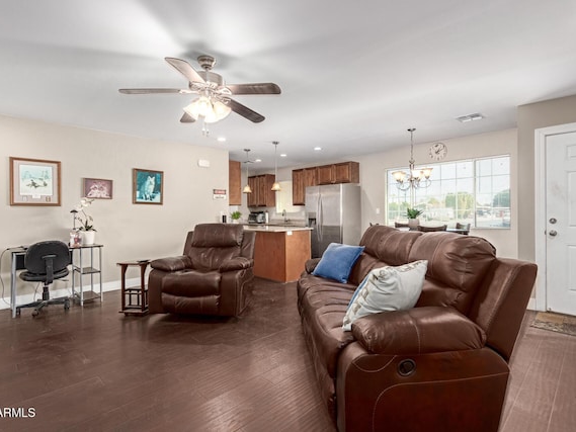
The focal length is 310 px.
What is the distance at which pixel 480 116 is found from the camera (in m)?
4.18

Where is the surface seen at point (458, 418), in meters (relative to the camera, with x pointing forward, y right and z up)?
(1.45, 0.79, -0.94)

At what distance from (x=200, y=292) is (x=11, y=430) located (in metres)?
1.72

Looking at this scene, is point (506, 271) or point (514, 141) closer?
point (506, 271)

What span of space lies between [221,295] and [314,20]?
8.54 feet

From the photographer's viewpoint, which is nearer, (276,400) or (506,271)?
(506,271)

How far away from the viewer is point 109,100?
11.4ft

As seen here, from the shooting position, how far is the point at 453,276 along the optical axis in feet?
5.76

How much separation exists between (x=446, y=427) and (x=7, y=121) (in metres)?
5.46

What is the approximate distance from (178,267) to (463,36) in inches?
132

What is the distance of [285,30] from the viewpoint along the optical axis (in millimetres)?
2191

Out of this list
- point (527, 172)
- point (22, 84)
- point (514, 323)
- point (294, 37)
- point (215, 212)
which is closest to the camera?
point (514, 323)

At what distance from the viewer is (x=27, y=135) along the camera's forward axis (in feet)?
13.5

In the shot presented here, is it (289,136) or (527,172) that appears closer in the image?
(527,172)

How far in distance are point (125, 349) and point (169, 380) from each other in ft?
2.50

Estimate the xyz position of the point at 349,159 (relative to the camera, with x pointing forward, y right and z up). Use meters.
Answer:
(7.10, 1.41, 1.30)

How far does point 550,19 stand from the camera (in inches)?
81.7

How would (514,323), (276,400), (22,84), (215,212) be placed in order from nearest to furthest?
(514,323)
(276,400)
(22,84)
(215,212)

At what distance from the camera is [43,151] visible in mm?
4228

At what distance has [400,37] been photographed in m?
2.28

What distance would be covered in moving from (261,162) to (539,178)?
5.56 metres

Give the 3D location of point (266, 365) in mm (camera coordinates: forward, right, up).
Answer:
(2350, -161, -1132)

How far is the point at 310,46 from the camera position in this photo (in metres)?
2.39
